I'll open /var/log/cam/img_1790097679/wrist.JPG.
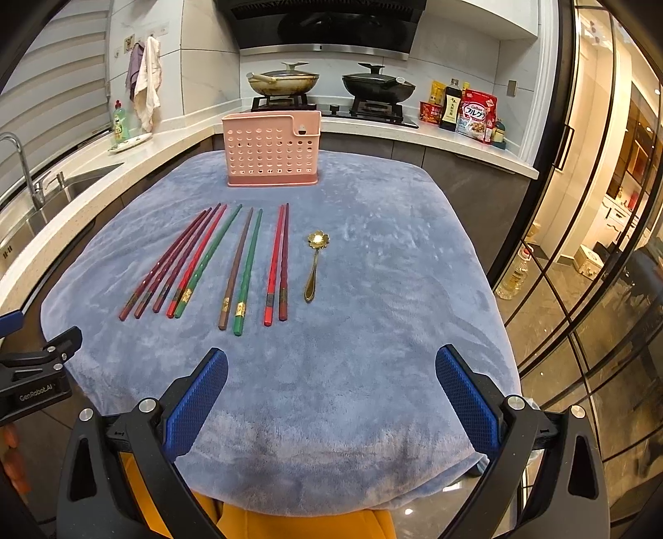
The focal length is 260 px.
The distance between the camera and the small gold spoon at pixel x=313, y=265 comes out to 12.8 inches.
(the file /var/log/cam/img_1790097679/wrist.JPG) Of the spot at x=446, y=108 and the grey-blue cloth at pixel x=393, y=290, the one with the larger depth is the spot at x=446, y=108.
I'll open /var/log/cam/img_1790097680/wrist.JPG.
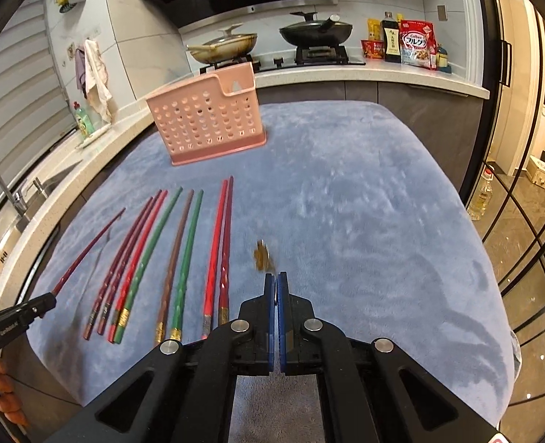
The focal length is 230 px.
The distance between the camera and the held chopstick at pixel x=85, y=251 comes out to 10.8 inches.
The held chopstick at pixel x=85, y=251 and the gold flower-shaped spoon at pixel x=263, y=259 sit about 11.9 inches from each other.
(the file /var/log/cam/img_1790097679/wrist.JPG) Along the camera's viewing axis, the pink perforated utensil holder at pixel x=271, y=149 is 16.8 inches out.
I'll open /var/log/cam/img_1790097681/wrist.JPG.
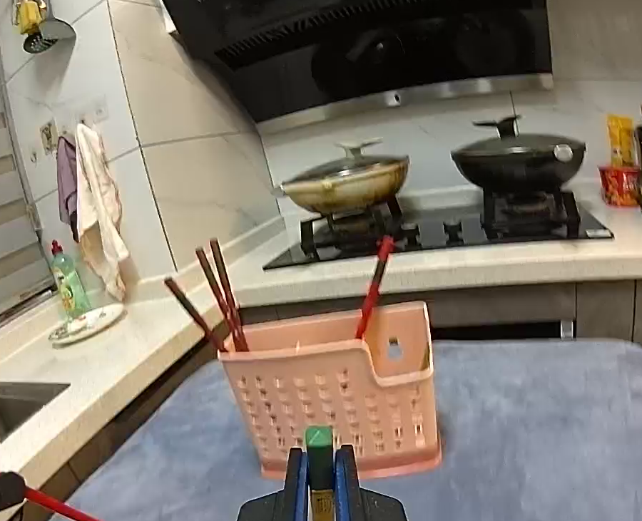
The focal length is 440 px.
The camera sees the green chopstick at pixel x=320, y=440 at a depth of 4.3 inches.
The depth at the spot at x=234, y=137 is 50.6 inches.
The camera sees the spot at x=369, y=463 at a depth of 15.1 inches.
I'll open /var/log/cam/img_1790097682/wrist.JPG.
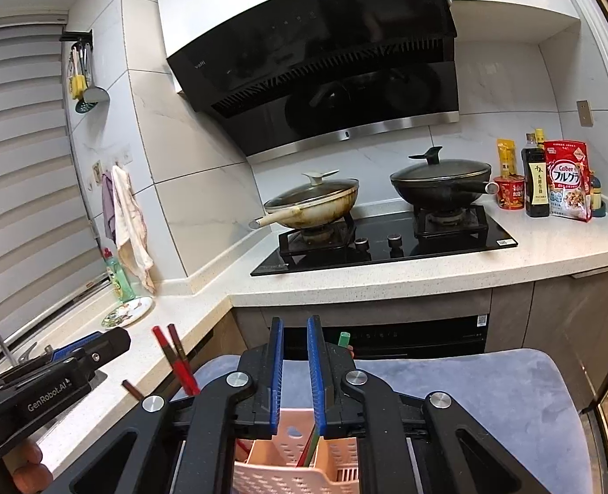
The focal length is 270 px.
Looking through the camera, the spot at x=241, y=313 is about 29.4 inches away.
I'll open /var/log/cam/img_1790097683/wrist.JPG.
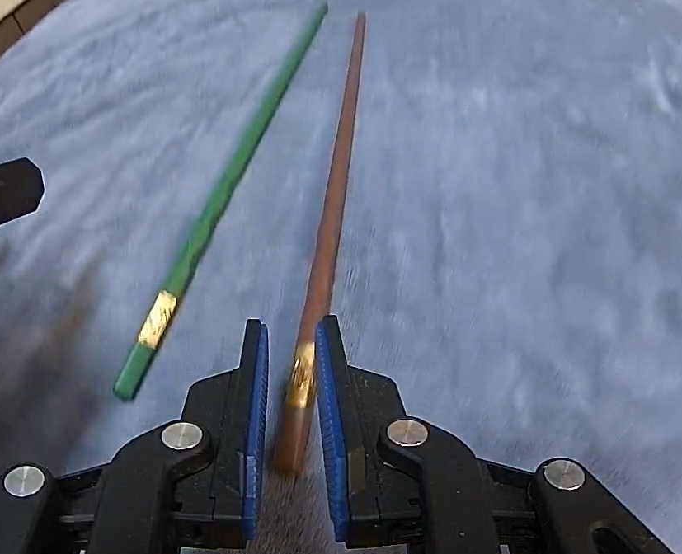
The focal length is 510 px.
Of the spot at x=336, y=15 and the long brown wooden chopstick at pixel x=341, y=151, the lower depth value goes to the long brown wooden chopstick at pixel x=341, y=151.
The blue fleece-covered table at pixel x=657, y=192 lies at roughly 6.6 inches from the camera.
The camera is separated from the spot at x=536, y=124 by 7.8 inches.
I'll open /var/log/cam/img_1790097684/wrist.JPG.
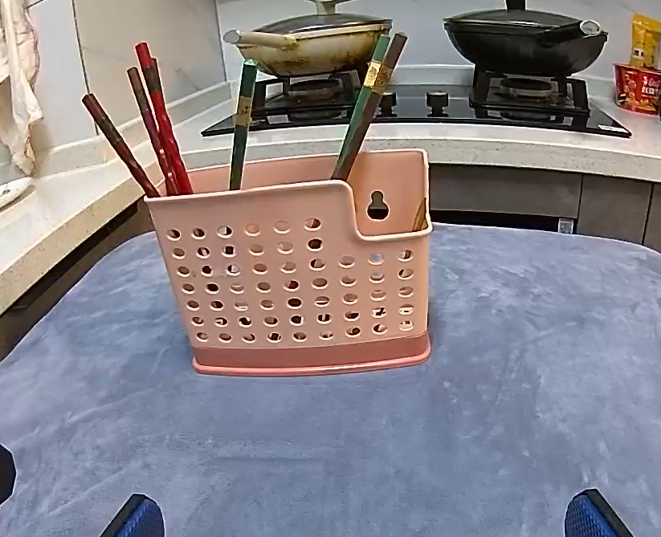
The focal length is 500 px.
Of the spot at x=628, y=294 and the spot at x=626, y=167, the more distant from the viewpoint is the spot at x=626, y=167.
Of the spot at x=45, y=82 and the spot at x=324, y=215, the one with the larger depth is the spot at x=45, y=82.
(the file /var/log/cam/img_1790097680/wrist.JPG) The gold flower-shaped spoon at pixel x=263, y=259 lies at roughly 8.6 inches from the camera.
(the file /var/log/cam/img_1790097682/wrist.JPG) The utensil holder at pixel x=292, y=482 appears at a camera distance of 6.8 inches.
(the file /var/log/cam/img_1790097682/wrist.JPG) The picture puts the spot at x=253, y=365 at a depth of 3.4 inches.
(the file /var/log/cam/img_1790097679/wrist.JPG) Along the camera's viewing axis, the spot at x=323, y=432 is 7.2 inches out.
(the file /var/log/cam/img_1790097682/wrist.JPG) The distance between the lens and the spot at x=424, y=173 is 26.4 inches.
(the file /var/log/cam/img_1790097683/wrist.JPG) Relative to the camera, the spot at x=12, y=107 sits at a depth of 11.1 inches.
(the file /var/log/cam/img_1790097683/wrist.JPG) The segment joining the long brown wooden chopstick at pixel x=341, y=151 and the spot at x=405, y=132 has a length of 1.1 inches.
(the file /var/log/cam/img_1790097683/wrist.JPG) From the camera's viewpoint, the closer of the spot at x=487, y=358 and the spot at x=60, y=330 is the spot at x=487, y=358.
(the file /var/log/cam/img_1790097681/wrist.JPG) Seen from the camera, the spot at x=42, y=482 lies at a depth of 17.0 inches.
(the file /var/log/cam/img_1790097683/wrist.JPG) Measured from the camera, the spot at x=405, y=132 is 8.1 inches away.
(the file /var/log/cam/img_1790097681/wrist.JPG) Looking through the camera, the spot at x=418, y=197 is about 52.1 inches away.
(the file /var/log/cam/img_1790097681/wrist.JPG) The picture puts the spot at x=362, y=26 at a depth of 41.5 inches.
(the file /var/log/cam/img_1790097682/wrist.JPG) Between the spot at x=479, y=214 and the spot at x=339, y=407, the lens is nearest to the spot at x=339, y=407.
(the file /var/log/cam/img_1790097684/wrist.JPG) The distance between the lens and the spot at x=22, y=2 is 28.1 inches.
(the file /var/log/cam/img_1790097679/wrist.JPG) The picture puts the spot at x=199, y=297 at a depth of 10.7 inches.
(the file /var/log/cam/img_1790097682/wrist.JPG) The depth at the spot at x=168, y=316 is 26.8 inches.
